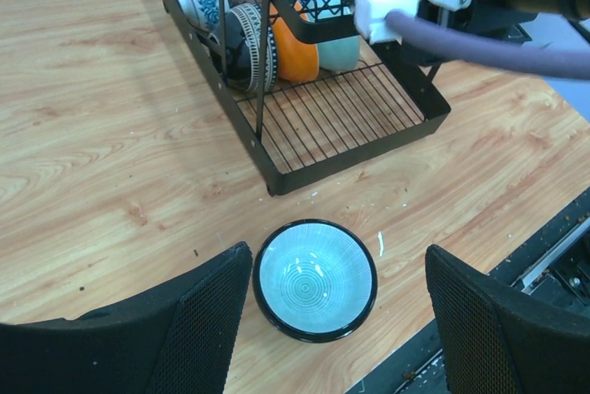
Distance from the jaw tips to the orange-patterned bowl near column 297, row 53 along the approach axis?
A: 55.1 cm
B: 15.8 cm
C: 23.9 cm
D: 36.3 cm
D

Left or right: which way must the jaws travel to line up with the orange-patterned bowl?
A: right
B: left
B

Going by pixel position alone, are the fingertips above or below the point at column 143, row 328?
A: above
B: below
A

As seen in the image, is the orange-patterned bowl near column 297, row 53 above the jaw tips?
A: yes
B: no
A

